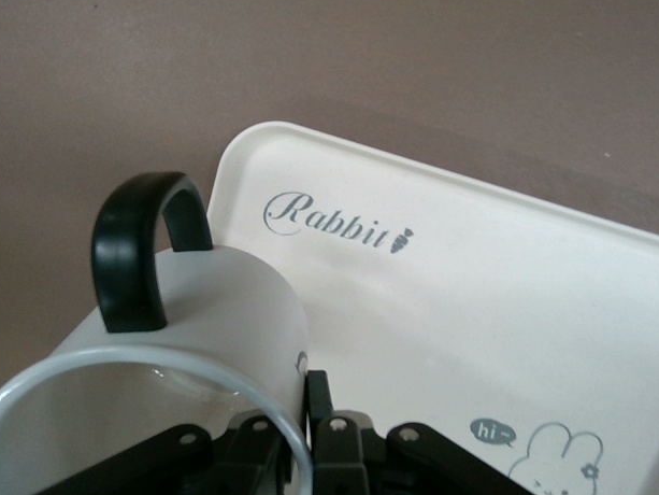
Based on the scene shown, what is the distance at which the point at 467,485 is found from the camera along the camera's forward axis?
0.092 m

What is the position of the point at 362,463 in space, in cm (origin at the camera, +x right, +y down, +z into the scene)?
(0.8, 5.1, 9.8)

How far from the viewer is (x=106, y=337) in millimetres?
107

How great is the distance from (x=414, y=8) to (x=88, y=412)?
0.800 ft

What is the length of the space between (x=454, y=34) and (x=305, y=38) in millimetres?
81

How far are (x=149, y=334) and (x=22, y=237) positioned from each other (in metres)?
0.226

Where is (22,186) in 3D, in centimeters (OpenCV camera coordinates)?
(-19.7, -3.9, 26.5)

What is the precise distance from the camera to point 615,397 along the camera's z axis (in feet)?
0.783

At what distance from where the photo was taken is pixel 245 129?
0.244m

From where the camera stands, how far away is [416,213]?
0.775 feet

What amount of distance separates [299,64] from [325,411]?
189 millimetres

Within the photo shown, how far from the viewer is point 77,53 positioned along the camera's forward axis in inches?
9.81

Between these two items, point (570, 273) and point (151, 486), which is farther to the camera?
point (570, 273)

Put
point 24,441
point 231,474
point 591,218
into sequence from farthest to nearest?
point 591,218 → point 24,441 → point 231,474

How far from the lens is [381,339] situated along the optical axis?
249mm

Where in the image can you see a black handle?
[128,263]

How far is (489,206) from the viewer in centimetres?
23.2
